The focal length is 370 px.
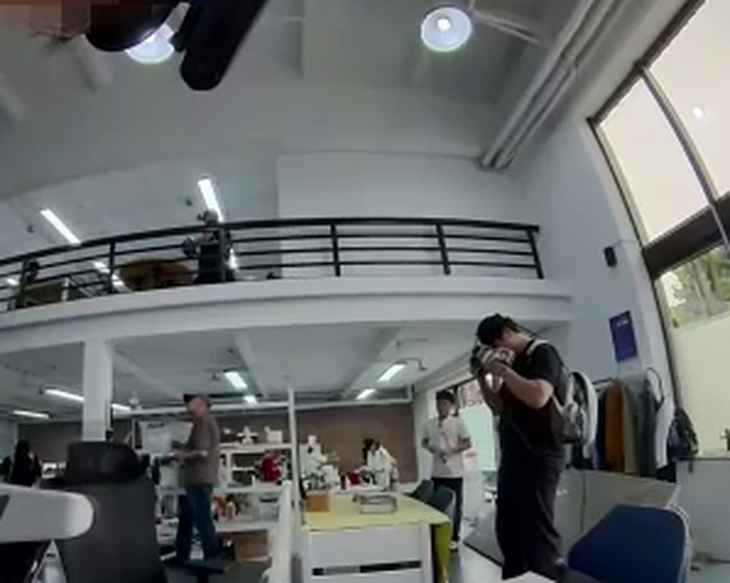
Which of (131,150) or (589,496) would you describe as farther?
(131,150)

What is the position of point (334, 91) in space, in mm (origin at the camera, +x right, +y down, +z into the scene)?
(-346, -2864, 5364)

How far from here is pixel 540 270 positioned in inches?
193.03

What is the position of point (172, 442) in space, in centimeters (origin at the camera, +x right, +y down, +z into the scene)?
(-184.7, 138.4, 303.7)

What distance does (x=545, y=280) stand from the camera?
14.686 feet

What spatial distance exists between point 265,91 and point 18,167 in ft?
12.359

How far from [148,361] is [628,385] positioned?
6.091 metres

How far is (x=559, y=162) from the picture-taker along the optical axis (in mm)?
4696

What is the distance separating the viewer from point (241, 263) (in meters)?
4.540

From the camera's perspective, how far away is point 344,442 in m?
7.232

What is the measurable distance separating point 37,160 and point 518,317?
266.03 inches

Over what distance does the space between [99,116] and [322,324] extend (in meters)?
4.538

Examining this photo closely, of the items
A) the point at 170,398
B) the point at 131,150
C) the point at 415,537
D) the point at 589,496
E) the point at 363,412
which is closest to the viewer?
the point at 415,537

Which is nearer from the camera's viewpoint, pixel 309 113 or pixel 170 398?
pixel 309 113

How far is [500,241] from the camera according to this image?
4.982m

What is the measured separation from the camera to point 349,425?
7398mm

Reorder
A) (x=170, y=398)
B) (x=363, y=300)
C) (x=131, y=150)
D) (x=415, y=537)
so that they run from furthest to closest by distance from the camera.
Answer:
(x=170, y=398)
(x=131, y=150)
(x=363, y=300)
(x=415, y=537)

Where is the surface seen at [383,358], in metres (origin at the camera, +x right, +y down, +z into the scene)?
(0.310, 1.056, 5.960)

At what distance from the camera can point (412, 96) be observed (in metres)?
5.594

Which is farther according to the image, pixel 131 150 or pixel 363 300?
pixel 131 150

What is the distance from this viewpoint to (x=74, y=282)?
13.152ft

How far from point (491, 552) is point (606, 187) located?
389.7 centimetres

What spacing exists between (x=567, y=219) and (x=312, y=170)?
322.7 centimetres
